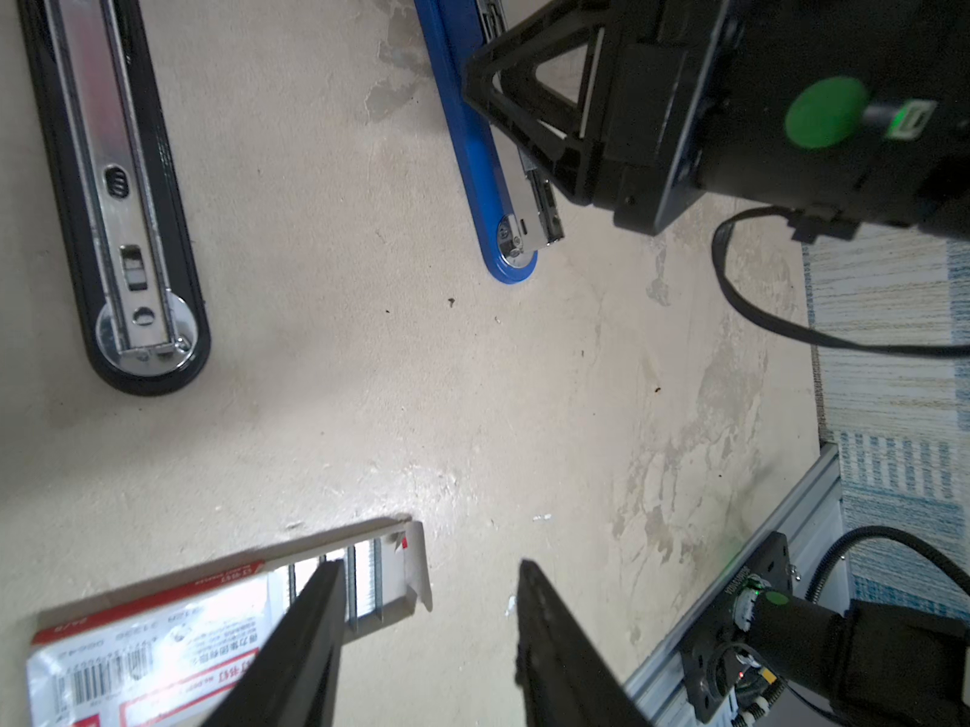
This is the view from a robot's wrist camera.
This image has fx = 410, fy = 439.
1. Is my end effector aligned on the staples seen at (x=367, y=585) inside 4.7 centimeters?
no
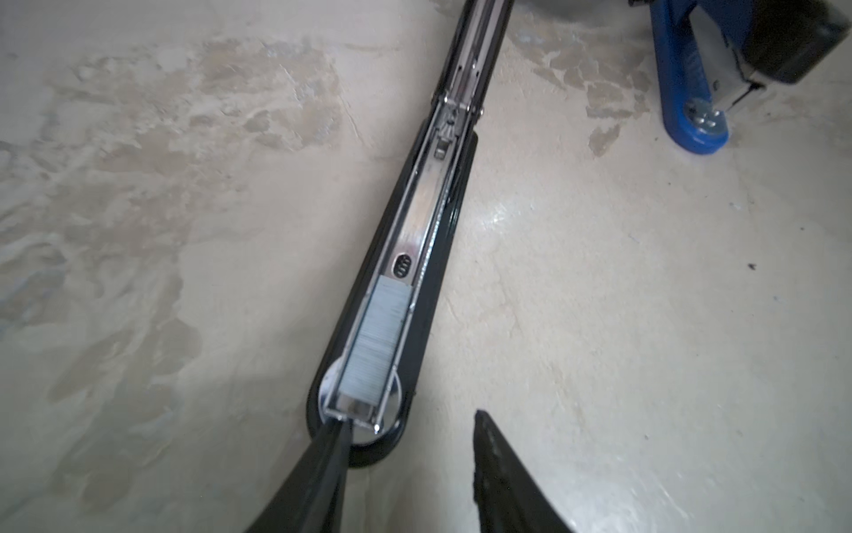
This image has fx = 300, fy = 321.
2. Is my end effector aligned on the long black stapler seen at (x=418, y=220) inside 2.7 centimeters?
no
